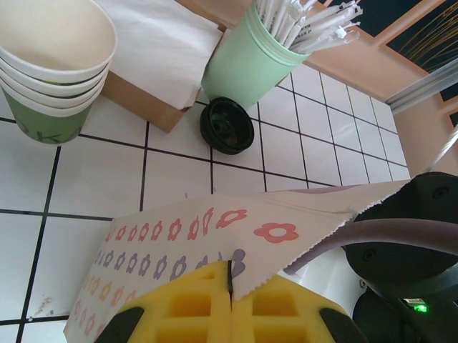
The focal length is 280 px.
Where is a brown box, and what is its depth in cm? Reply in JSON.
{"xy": [126, 94], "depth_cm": 35.9}
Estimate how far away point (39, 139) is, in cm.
30.0
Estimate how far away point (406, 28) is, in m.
0.626
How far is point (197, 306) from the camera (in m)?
0.073
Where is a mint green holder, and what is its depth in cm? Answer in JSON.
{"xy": [250, 62], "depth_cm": 38.8}
